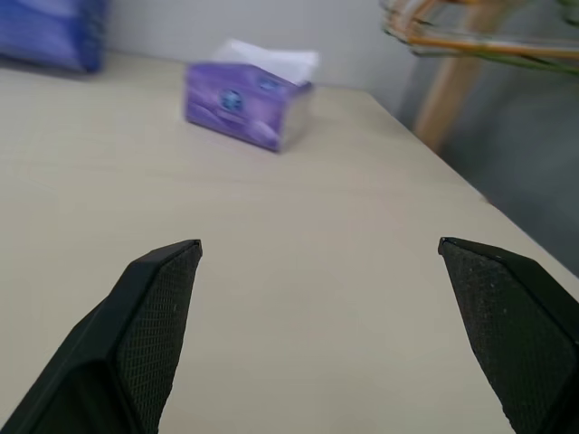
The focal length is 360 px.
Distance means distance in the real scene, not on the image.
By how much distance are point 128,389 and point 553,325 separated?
75 millimetres

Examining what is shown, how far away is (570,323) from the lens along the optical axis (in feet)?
0.198

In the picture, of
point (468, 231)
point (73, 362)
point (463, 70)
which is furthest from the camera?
point (463, 70)

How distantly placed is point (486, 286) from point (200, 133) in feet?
1.066

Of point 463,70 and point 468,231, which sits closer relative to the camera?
point 468,231

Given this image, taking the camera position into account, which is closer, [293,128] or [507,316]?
[507,316]

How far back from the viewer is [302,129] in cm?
44.1

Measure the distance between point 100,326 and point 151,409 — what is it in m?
0.021

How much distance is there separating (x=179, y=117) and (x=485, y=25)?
39.3 centimetres

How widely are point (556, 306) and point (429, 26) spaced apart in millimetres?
441

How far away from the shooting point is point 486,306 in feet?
0.266

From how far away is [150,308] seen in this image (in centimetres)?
6.8

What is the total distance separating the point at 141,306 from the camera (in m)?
0.065

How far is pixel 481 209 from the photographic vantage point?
36.8 centimetres

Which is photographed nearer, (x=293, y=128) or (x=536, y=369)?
(x=536, y=369)

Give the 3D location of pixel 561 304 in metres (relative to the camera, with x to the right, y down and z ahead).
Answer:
(0.051, 0.015, 0.065)

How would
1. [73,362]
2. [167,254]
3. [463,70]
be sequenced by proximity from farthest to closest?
[463,70]
[167,254]
[73,362]

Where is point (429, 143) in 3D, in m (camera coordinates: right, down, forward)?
(0.235, -0.125, 0.576)

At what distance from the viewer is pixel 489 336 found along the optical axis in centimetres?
8.0

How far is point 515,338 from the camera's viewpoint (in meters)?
0.071

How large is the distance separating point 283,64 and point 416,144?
0.222 meters

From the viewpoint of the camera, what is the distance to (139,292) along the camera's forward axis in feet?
0.221

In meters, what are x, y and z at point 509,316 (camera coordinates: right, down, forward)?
(0.047, 0.020, 0.073)
